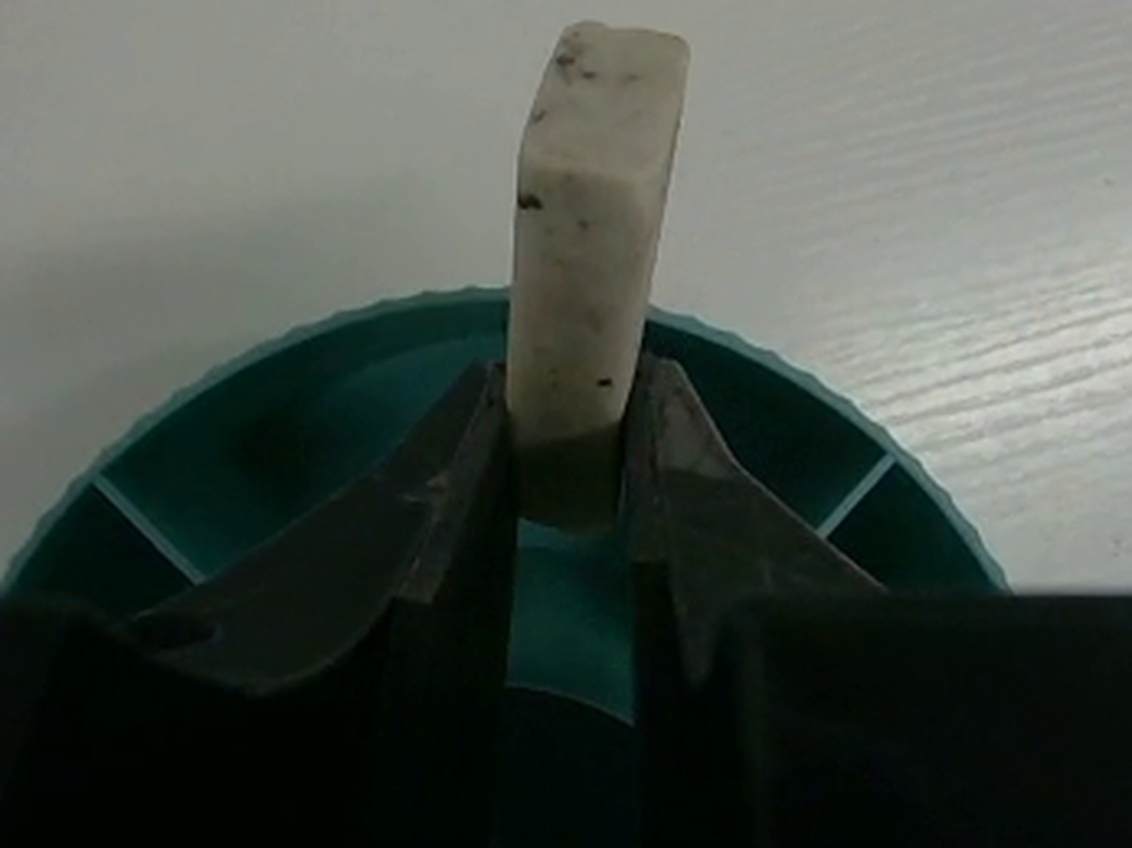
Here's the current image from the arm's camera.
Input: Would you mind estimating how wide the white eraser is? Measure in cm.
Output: 1 centimetre
